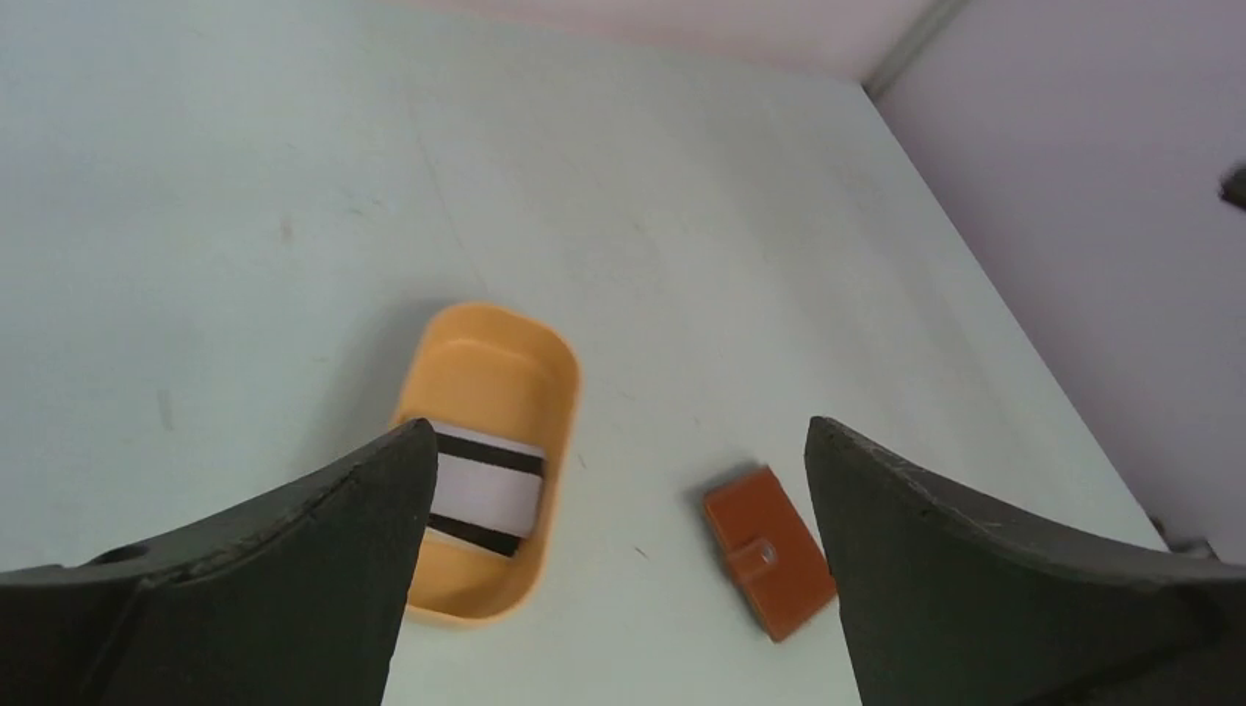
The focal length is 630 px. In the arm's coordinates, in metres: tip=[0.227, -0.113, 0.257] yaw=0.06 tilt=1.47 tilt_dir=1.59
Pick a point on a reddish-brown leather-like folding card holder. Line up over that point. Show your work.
Reddish-brown leather-like folding card holder: pixel (772, 555)
Going straight down, the gripper lands at: (446, 614)
Error right in the image ≈ 0.213 m
Error up in the image ≈ 0.055 m
Image right, in the arm's axes = (cos(yaw), sin(yaw)) = (cos(0.06), sin(0.06)) = (0.998, 0.060)
Image up, in the arm's axes = (-sin(yaw), cos(yaw)) = (-0.060, 0.998)
Move = error right × image right + error up × image up = 0.213 × (0.998, 0.060) + 0.055 × (-0.060, 0.998) = (0.209, 0.068) m
Target = tip + move = (0.227, -0.113) + (0.209, 0.068) = (0.436, -0.045) m
Length of the move = √(0.209² + 0.068²) = 0.220 m
Lined up before moving (within 0.02 m)? 0.220 ≥ 0.02, so no
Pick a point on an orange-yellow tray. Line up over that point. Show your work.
Orange-yellow tray: pixel (491, 383)
Going straight down, the gripper lands at: (446, 614)
Error right in the image ≈ 0.010 m
Error up in the image ≈ 0.151 m
Image right, in the arm's axes = (cos(yaw), sin(yaw)) = (cos(0.06), sin(0.06)) = (0.998, 0.060)
Image up, in the arm's axes = (-sin(yaw), cos(yaw)) = (-0.060, 0.998)
Move = error right × image right + error up × image up = 0.010 × (0.998, 0.060) + 0.151 × (-0.060, 0.998) = (0.001, 0.151) m
Target = tip + move = (0.227, -0.113) + (0.001, 0.151) = (0.228, 0.038) m
Length of the move = √(0.001² + 0.151²) = 0.151 m
Lined up before moving (within 0.02 m)? 0.151 ≥ 0.02, so no
